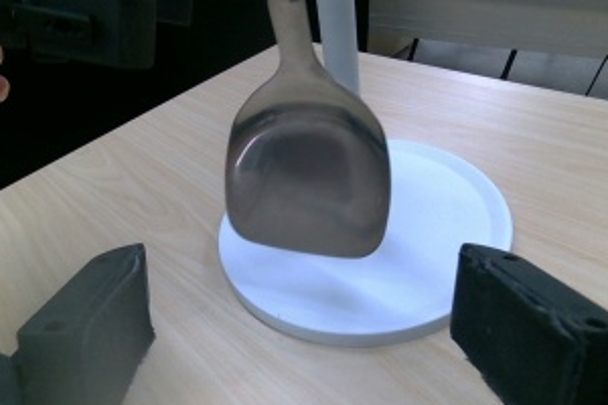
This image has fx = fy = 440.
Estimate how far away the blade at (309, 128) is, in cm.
22.0
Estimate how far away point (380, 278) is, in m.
0.282
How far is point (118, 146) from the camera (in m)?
0.512
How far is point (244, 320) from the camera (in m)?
0.293
